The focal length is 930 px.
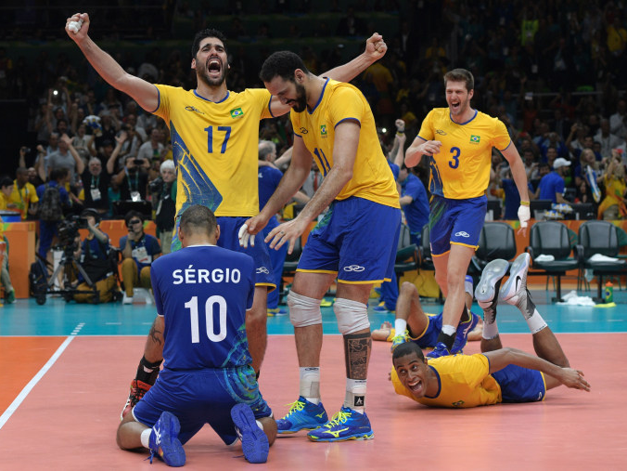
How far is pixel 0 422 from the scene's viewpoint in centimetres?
607

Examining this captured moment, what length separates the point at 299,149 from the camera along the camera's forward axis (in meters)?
6.19

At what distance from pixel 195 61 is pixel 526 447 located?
322 cm

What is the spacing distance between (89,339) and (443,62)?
15.3m

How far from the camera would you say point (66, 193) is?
16.4 m

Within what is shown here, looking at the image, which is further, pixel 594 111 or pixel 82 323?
pixel 594 111

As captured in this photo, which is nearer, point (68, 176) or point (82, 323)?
point (82, 323)

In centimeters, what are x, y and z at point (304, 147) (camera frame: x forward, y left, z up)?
(617, 6, 58)

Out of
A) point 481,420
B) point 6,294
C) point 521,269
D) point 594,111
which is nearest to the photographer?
point 481,420

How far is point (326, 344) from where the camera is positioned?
9.89m

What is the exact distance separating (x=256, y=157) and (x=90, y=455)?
224 centimetres

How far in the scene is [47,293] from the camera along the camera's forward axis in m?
14.3

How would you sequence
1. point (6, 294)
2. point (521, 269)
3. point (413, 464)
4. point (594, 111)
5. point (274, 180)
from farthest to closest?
point (594, 111) → point (6, 294) → point (274, 180) → point (521, 269) → point (413, 464)

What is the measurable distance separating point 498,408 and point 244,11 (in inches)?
793

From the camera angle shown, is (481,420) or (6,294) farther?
(6,294)

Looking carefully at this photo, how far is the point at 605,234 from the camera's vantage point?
14.5 meters

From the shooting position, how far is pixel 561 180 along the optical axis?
55.7ft

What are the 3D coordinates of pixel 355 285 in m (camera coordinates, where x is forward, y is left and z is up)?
(5.81, -0.26, -0.31)

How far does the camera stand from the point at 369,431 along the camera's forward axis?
18.5ft

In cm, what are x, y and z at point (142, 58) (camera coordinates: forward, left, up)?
(2357, 433, 446)

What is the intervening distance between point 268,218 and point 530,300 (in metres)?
2.56

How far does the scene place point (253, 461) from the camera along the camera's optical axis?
4996 mm

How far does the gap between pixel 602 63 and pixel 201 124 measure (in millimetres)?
19045
